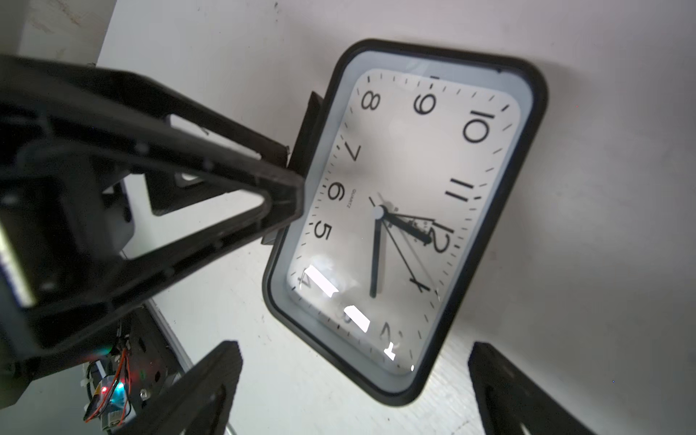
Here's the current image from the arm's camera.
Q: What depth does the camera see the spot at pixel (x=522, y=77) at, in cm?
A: 9.8
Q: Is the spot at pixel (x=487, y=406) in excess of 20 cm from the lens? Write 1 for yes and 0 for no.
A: 0
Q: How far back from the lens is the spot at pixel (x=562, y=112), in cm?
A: 12.0
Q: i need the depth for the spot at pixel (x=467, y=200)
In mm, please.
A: 109
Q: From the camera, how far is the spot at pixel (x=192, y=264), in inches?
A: 3.2
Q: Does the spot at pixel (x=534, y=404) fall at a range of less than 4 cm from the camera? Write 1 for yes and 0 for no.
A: 0
